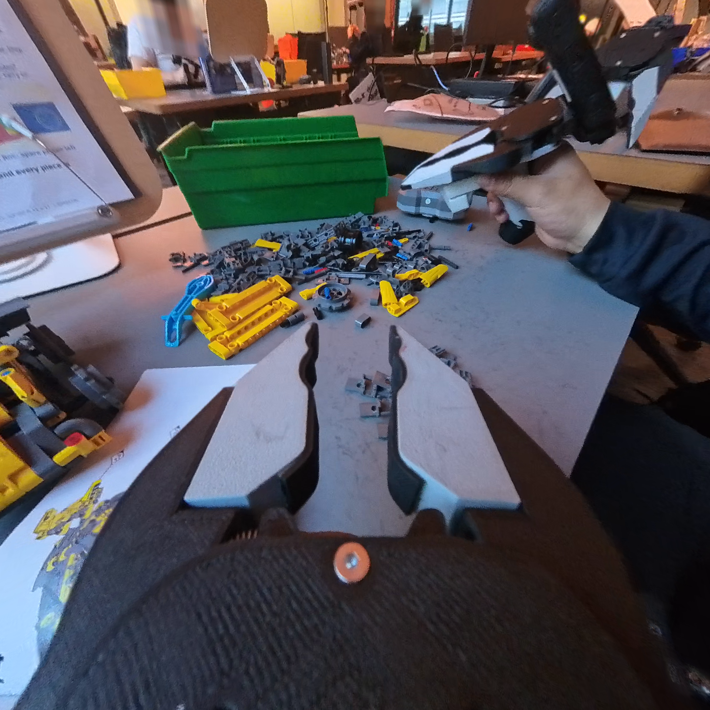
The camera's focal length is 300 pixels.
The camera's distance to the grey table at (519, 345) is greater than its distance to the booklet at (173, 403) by 1.5 in.
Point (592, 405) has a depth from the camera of 8.4 in.
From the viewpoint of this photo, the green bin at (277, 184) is 16.3 in away.
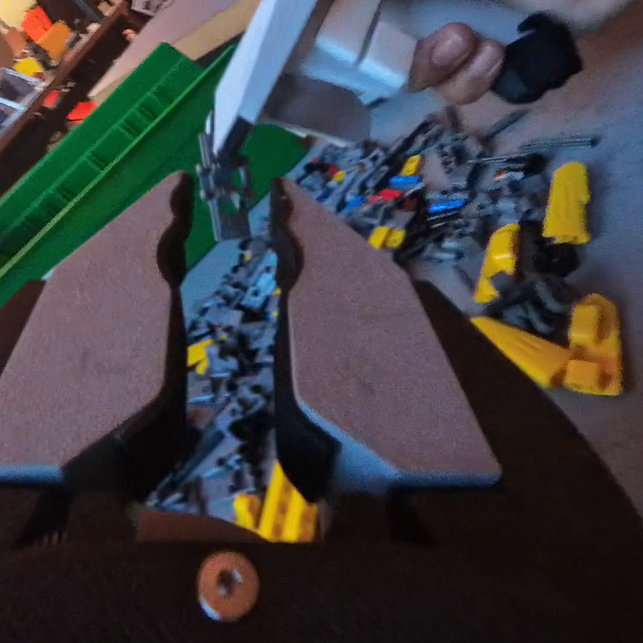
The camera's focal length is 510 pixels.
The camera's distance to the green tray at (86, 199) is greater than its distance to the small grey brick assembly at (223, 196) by 5.9 in.
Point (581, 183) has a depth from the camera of 8.9 in.
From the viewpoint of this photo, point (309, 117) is 7.6 in away.
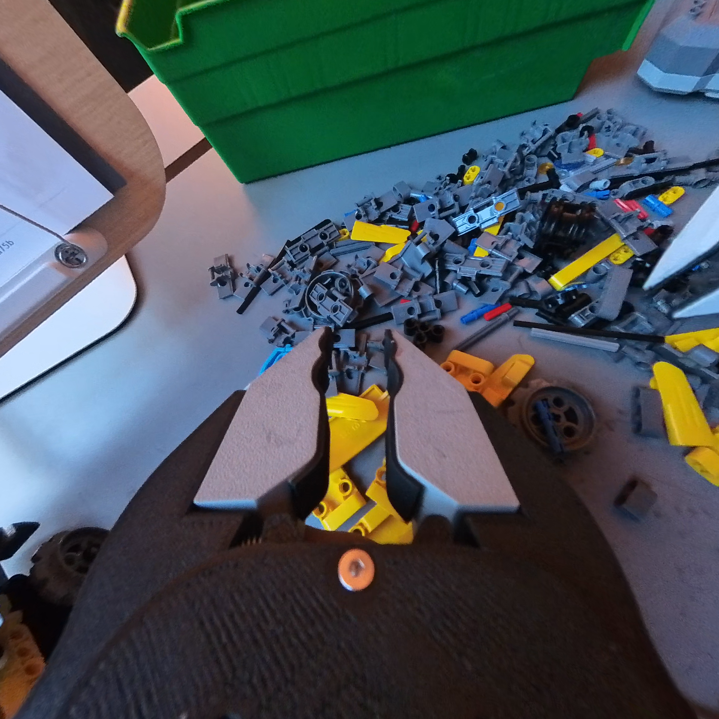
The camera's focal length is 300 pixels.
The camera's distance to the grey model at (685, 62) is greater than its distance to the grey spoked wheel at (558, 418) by 1.7 in.
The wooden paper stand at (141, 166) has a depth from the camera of 6.5 in.
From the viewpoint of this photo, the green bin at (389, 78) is 7.6 in away.
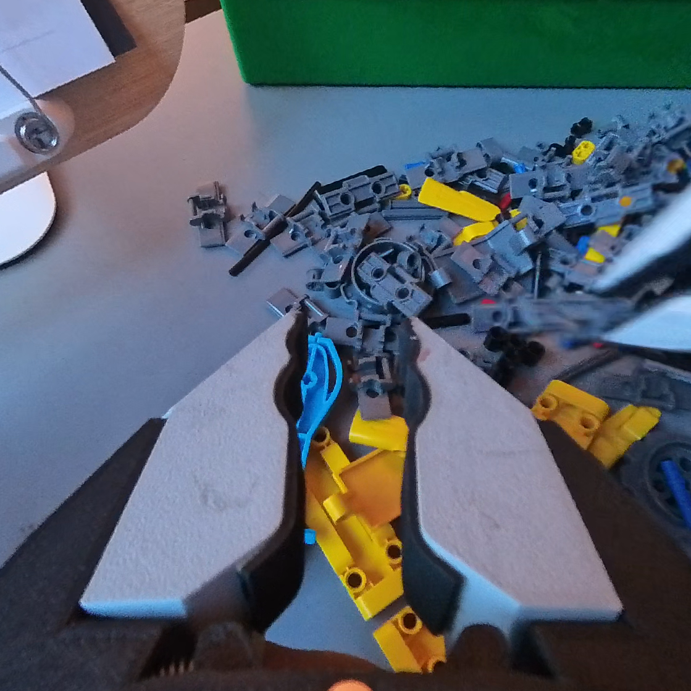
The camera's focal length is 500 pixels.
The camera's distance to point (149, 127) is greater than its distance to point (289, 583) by 7.5 in.
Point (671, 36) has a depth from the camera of 10.1 in.
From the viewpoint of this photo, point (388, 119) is 10.7 in away.
